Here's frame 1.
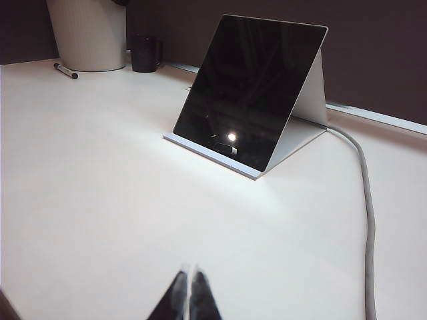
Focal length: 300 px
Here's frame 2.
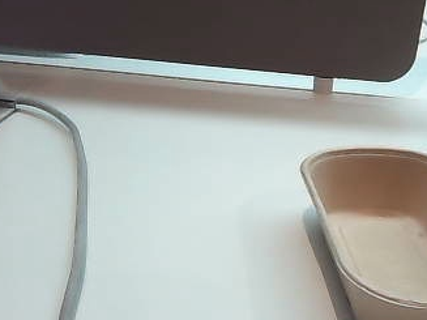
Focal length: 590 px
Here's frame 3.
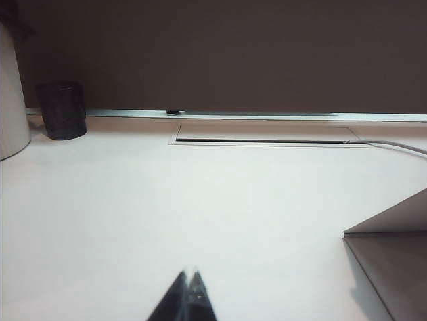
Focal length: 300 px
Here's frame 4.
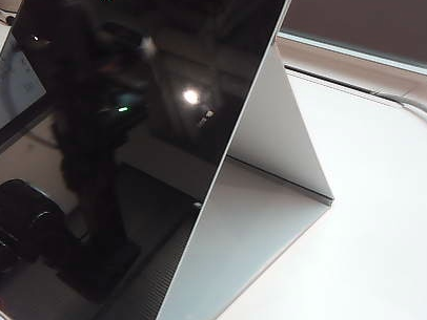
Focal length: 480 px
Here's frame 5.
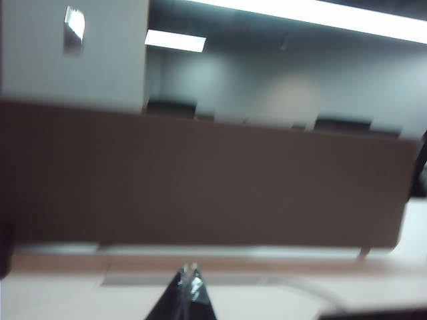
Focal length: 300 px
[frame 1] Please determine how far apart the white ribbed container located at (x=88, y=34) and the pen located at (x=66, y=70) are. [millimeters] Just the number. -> 119
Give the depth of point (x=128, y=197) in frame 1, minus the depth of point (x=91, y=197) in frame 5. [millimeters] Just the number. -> -313
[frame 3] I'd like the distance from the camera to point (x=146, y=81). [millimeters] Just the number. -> 692
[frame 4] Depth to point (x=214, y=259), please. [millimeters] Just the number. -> 337
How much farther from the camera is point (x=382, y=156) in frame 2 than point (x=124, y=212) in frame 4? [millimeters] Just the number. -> 148
